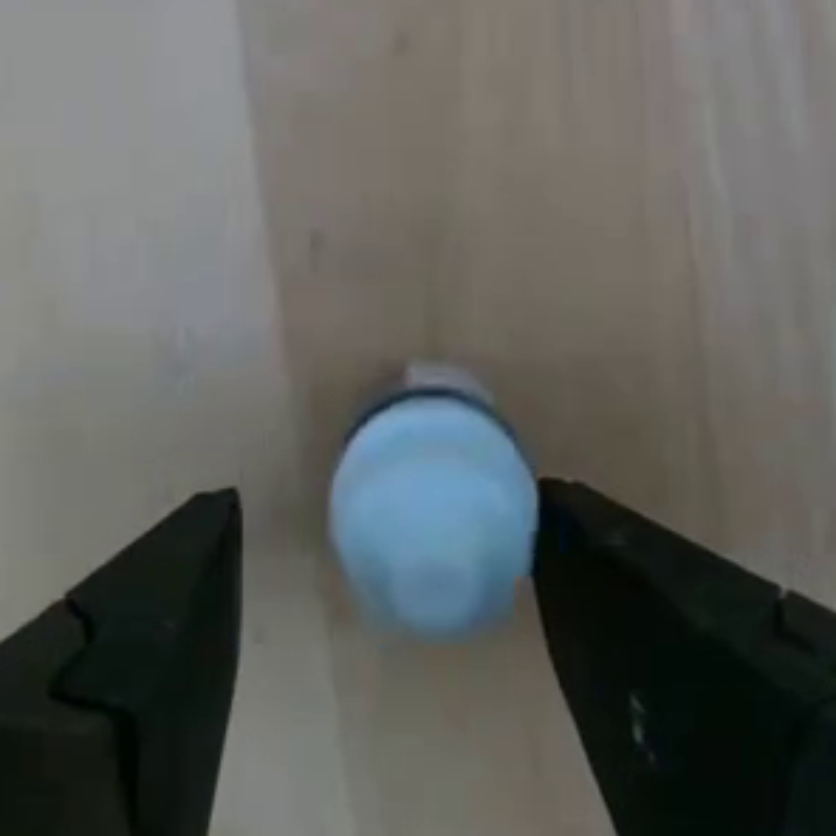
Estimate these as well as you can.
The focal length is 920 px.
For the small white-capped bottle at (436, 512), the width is 0.019 m.
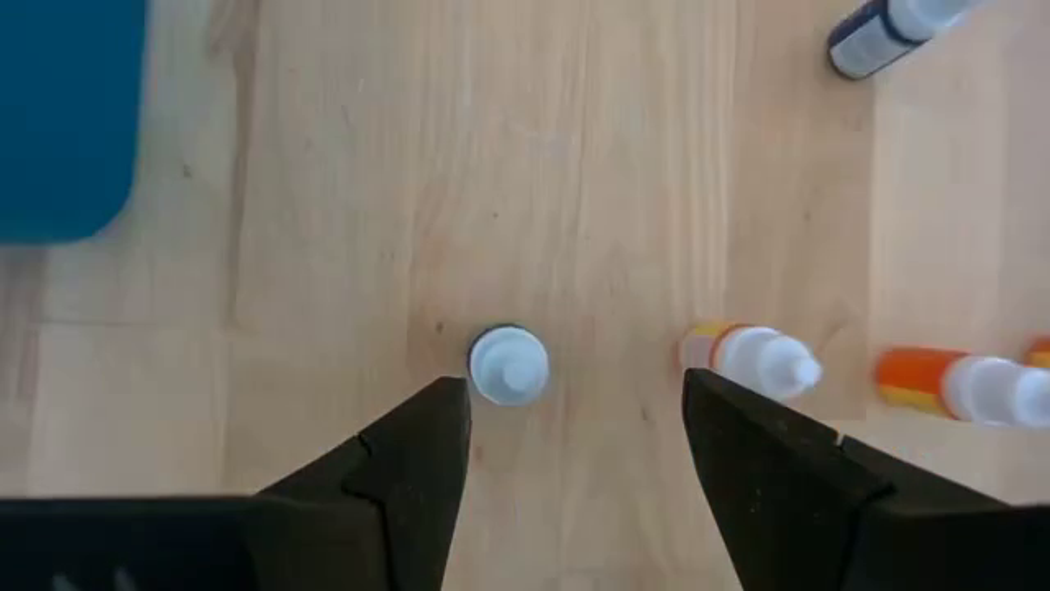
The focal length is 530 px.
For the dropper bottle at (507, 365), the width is 0.021 m.
